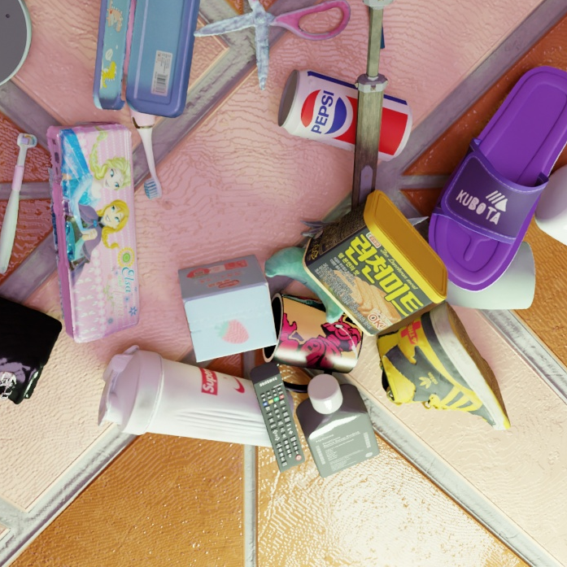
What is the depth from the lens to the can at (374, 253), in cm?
81.5
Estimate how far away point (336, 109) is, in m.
0.767
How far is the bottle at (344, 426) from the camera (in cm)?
90.3
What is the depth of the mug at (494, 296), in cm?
89.9
